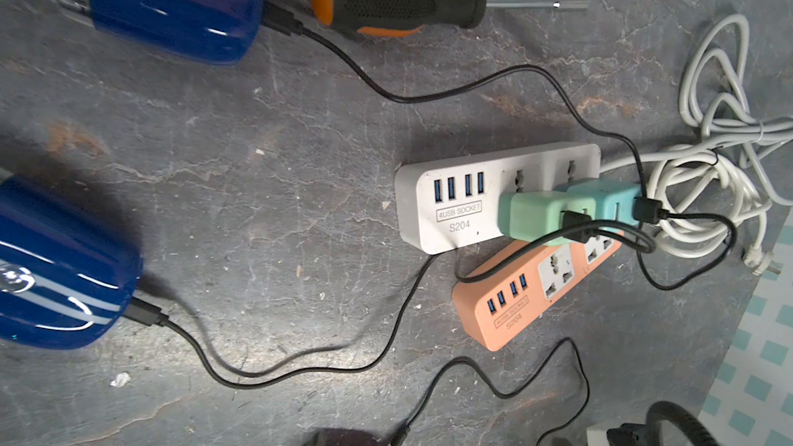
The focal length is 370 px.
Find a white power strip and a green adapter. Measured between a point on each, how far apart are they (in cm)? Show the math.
White power strip: pixel (447, 193), depth ≈ 22.0 cm
Green adapter: pixel (596, 197), depth ≈ 22.8 cm
Gap in the image plane ≈ 9.4 cm
Depth gap = 22.8 - 22.0 = 0.8 cm
Straight-line distance = sqrt(gap in the image plane^2 + depth gap^2) = sqrt(9.4^2 + 0.8^2) = 9.4 cm
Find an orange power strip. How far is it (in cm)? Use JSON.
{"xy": [498, 304], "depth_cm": 26.5}
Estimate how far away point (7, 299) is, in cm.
13.6
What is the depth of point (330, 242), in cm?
22.3
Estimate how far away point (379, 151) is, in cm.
22.3
